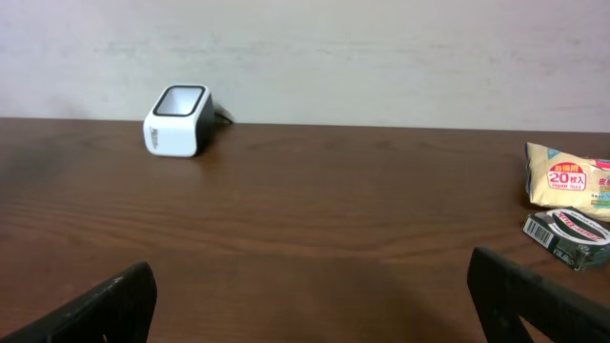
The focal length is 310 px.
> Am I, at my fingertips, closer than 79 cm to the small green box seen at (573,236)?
Yes.
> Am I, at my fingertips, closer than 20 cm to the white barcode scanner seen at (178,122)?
No.
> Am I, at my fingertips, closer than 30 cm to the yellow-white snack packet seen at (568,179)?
No.
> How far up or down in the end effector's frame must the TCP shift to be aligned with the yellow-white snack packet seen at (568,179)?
9.2 cm down.
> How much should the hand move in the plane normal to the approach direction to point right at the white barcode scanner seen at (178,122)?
19.6 cm left, 6.1 cm down.
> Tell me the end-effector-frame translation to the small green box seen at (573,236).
27.5 cm right, 12.0 cm down, 18.6 cm forward.
